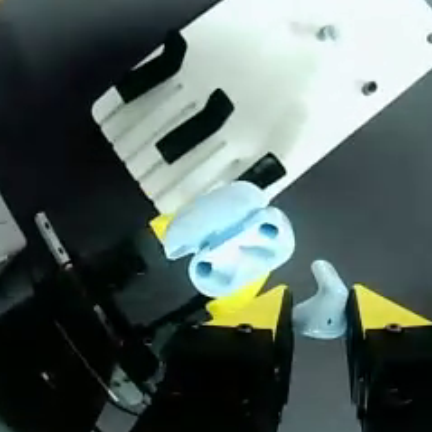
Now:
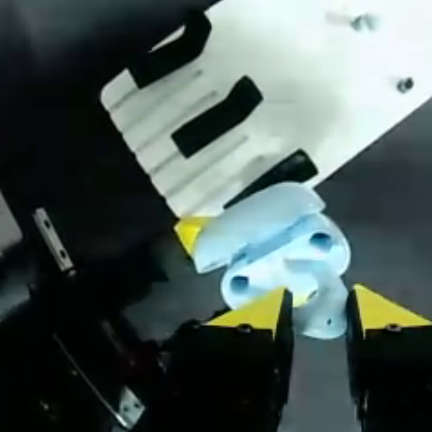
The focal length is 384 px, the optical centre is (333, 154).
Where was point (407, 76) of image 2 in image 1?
[371, 80]
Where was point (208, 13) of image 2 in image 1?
[184, 32]
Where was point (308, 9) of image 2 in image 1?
[276, 23]
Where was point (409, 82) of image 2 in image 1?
[373, 85]
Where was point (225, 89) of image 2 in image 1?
[202, 100]
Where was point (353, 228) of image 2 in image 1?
[323, 224]
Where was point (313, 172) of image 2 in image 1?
[282, 173]
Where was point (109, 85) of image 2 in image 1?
[98, 101]
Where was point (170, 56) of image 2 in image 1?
[152, 73]
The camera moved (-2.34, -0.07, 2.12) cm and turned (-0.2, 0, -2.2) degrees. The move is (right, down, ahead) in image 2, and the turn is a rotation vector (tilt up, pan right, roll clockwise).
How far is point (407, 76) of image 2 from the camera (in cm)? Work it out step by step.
Match in image 1: (371, 80)
Lens distortion: small
Corrected for the turn = (371, 80) rotated by (0.2, 0, 2.2) degrees = (374, 80)
Disparity in x = 374 - 407 = -33 px
Pixels from centre = 374 - 333 = 41 px
Depth = (focal length * move right - pixels from centre * move ahead) / disparity = (384 * (-2.34) - 41 * 2.12) / (-33) = (-898.56 - 86.92) / (-33) = -985.48 / (-33) = 29.9 cm
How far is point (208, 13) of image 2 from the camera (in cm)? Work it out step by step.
Match in image 1: (184, 32)
Lens distortion: too large to triangulate
Estimated depth ~ 27.1 cm
